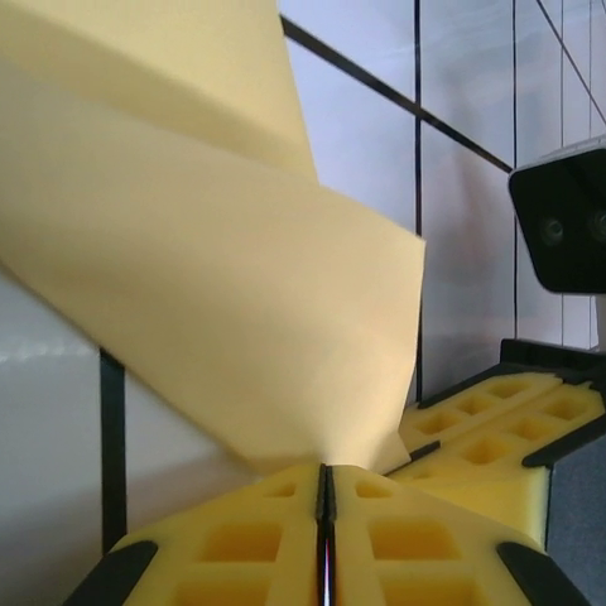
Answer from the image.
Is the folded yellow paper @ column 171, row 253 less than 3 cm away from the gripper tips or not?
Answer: No.
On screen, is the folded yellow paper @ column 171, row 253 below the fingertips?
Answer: No.
